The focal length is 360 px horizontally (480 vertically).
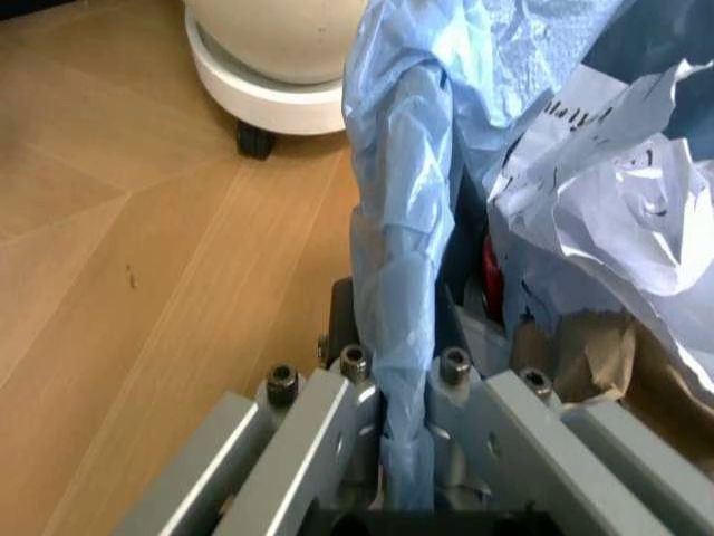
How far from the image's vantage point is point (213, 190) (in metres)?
0.556

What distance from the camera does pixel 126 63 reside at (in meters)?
0.663

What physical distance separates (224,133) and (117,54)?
0.274m

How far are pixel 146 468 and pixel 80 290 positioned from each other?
0.715 feet

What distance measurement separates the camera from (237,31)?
0.433 meters

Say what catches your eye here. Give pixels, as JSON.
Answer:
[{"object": "folded blue liner", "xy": [402, 278]}]

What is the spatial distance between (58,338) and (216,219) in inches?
9.03

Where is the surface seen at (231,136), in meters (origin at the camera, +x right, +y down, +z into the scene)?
(-0.203, -0.166, 0.598)

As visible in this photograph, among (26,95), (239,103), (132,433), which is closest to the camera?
(132,433)

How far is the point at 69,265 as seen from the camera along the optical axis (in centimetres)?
50.4

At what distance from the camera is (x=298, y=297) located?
0.492 m

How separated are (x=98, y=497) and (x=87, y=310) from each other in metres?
0.185

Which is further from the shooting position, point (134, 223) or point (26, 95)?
point (26, 95)

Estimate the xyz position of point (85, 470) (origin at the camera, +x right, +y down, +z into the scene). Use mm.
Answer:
(-305, 170, 406)

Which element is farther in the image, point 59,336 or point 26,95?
point 26,95

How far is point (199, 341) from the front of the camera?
0.465m

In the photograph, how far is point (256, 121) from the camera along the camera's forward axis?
0.513 meters

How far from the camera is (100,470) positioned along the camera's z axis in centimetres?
40.6
